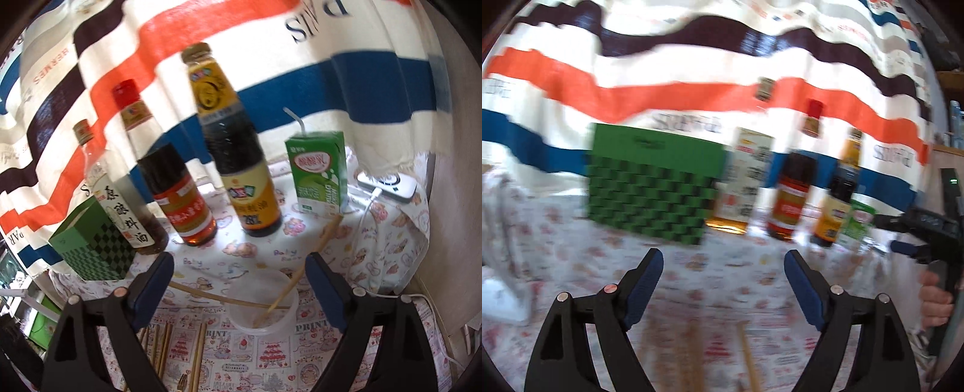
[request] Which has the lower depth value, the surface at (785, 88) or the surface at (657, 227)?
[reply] The surface at (657, 227).
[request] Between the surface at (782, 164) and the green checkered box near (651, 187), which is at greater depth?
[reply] The surface at (782, 164).
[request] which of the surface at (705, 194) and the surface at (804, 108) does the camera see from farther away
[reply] The surface at (804, 108).
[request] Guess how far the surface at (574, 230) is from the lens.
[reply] 22.6 cm.
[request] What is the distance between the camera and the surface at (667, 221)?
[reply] 22.0 cm.
